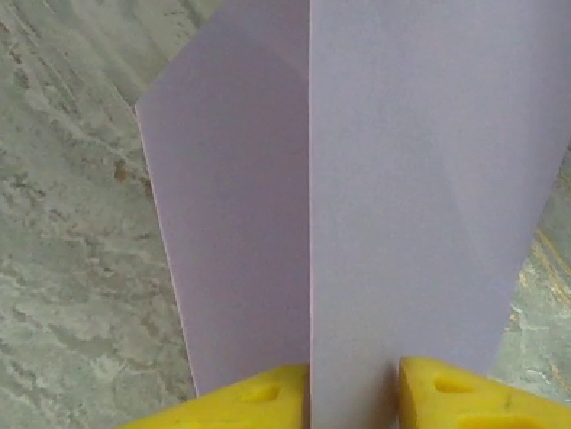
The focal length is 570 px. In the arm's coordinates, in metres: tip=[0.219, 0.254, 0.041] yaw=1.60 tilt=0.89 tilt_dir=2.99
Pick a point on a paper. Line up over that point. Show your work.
Paper: at (348, 218)
Going straight down, the gripper lands at: (359, 388)
Offset right in the picture ≈ -0.004 m
Offset up in the picture ≈ 0.025 m
Picture right, in the arm's axes = (cos(yaw), sin(yaw)) = (cos(1.60), sin(1.60)) = (-0.029, 1.000)
Picture up, in the arm's axes = (-sin(yaw), cos(yaw)) = (-1.000, -0.029)
Move = offset right × picture right + offset up × picture up = -0.004 × (-0.029, 1.000) + 0.025 × (-1.000, -0.029) = (-0.025, -0.005) m
New position = tip + move = (0.219, 0.254) + (-0.025, -0.005) = (0.194, 0.249) m
Distance to move = √((-0.025)² + (-0.005)²) = 0.025 m
Already lined up (within 0.02 m)? 0.025 ≥ 0.02, so no
